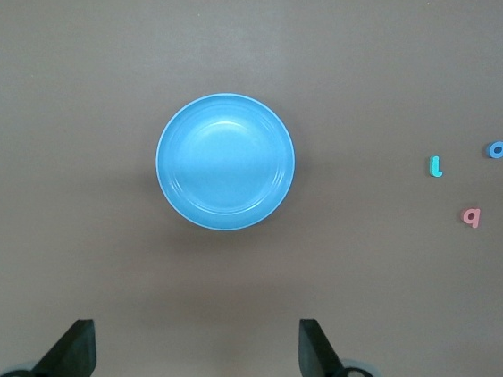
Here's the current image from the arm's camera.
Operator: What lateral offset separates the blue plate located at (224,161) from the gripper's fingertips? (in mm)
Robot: Right 17 mm
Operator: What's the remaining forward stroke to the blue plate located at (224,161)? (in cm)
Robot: 35.3 cm
